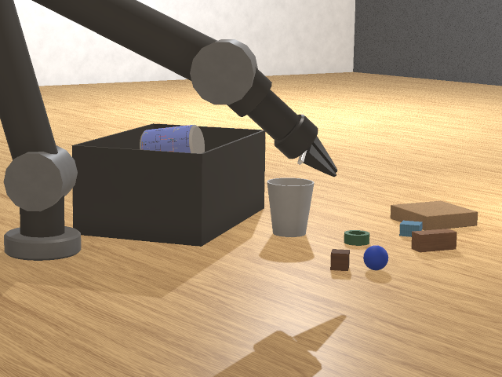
(1) Along the viewing direction, how far away is the cube at (340, 260)? Roughly is fine. Say it as you would aloud.
Solution: One hundred seventy-eight centimetres.
(2) Which has the lower depth value, point (236, 158) or the ball at (376, 258)?
Solution: The ball at (376, 258).
(3) What distance separates the can at (173, 139) from the camera? Roughly is fine. Say it as you would aloud.
Solution: Two hundred four centimetres.
(4) What is the distance between the camera and the block at (409, 228)? Roughly is fine. Say it as you would aloud.
Solution: Two hundred four centimetres.
(5) depth from camera for point (178, 86)
Roughly is fine. Say it as you would aloud.
Solution: Five hundred twenty-four centimetres.
